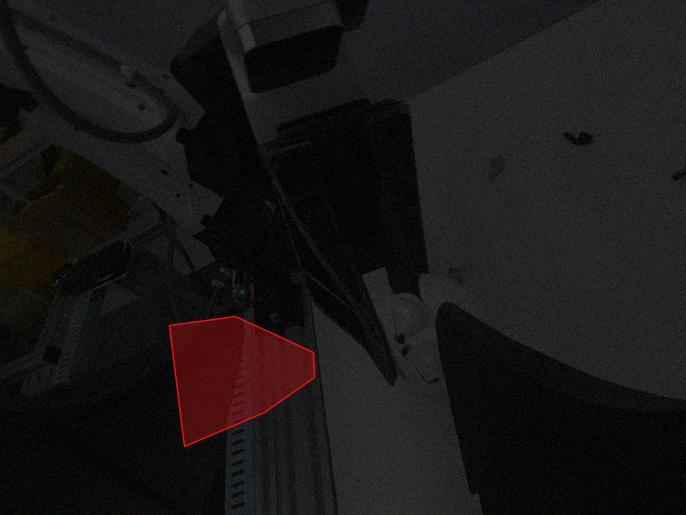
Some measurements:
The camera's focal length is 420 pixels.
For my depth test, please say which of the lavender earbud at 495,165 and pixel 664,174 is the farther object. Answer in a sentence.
I'd go with the lavender earbud at 495,165.
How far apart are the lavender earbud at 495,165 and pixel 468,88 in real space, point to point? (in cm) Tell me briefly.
Around 17.4 cm.
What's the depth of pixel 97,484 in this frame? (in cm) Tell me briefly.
About 6.3 cm.
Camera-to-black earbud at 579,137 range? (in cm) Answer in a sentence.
I'd estimate 47.5 cm.
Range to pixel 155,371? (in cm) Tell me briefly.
Around 8.5 cm.
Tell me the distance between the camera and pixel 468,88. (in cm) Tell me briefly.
Depth: 61.7 cm.
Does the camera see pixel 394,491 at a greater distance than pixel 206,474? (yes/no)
yes
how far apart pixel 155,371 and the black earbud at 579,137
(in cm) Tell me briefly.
Straight line: 52.4 cm.
